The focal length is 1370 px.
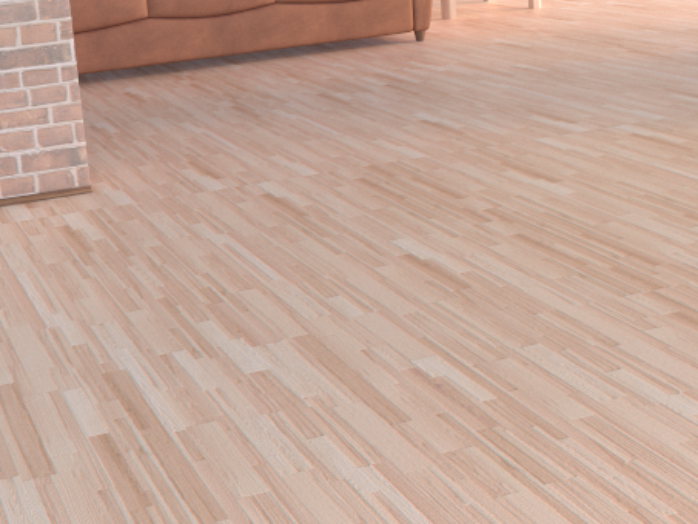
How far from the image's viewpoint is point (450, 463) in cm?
197

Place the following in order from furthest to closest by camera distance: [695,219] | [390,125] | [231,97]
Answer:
[231,97], [390,125], [695,219]

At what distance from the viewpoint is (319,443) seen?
206 cm

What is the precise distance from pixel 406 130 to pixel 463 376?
2040 millimetres

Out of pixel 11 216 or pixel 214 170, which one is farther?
pixel 214 170

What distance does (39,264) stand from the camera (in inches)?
121

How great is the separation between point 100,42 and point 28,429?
3586mm

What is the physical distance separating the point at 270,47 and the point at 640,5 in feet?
6.71

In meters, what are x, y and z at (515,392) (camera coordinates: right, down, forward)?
(0.26, 0.20, 2.20)

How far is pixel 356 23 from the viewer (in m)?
5.93

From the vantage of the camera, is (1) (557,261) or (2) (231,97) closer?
(1) (557,261)

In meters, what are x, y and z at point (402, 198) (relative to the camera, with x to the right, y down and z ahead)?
(0.13, -0.16, 3.42)

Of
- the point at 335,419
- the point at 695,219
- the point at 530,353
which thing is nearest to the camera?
the point at 335,419

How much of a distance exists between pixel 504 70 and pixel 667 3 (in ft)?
6.30

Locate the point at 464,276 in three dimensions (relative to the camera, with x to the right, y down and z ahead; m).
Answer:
(0.23, 0.03, 2.78)

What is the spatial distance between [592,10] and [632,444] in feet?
16.5

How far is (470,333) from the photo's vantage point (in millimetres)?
2464

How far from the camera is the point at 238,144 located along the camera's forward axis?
4200 millimetres

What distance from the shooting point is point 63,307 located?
109 inches

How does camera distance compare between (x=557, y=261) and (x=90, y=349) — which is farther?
(x=557, y=261)

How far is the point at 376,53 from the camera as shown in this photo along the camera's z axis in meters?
5.84

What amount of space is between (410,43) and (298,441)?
13.7 ft

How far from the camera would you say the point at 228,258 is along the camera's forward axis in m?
3.02
